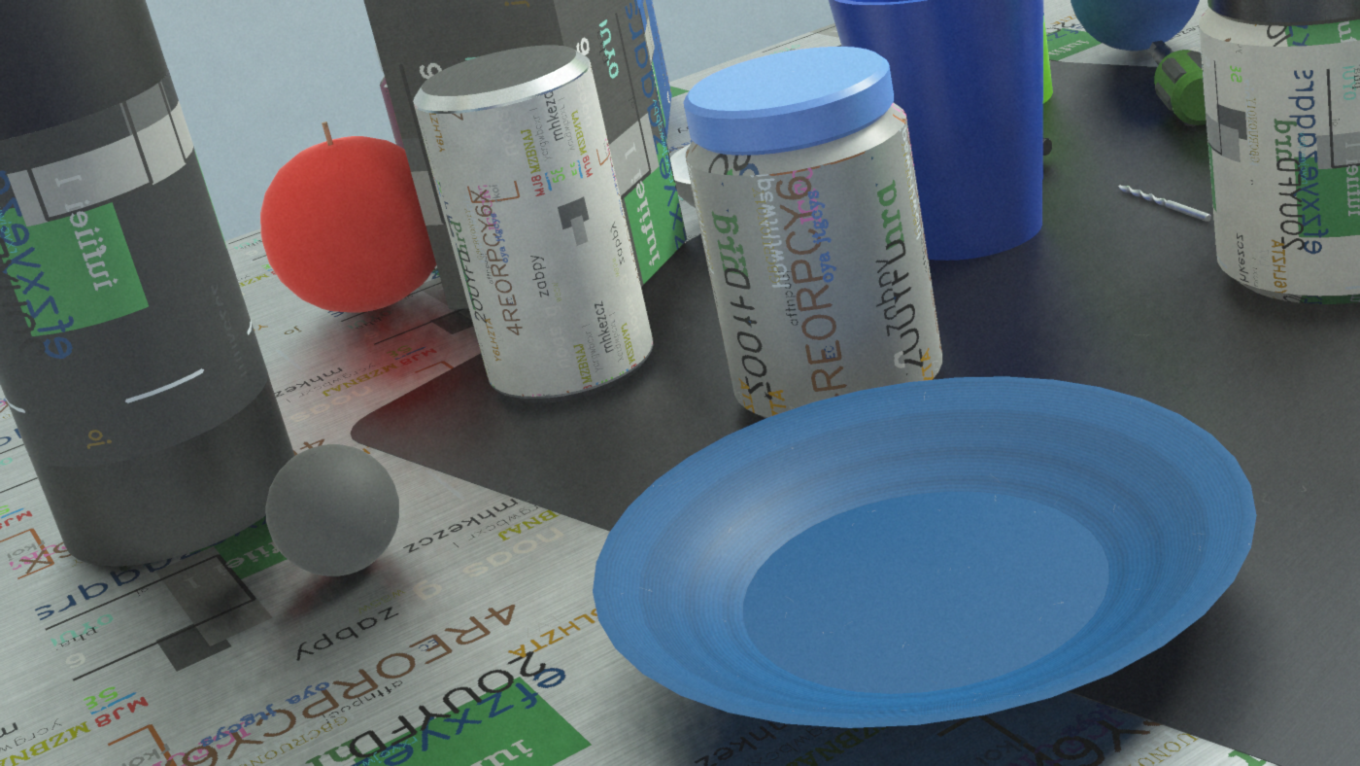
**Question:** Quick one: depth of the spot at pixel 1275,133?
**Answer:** 59.0 cm

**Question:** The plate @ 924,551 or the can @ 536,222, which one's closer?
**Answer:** The plate

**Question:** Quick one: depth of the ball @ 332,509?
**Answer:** 55.4 cm

